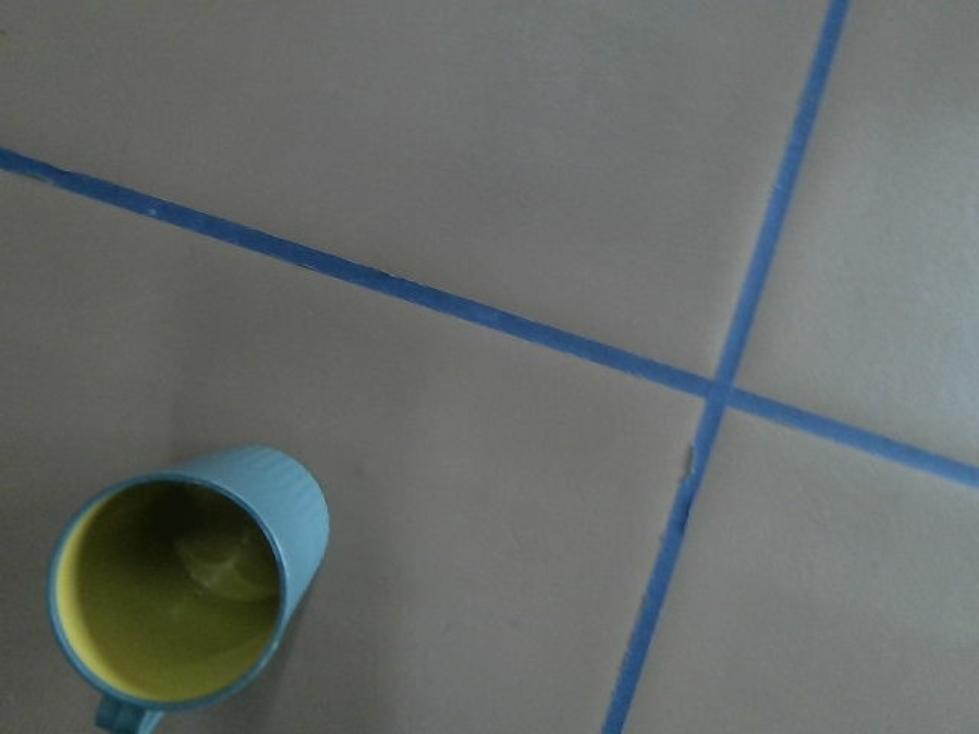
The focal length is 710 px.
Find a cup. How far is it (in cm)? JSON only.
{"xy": [185, 566], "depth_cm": 32.6}
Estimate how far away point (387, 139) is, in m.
0.340
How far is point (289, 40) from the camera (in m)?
0.338
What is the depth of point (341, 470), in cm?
34.0
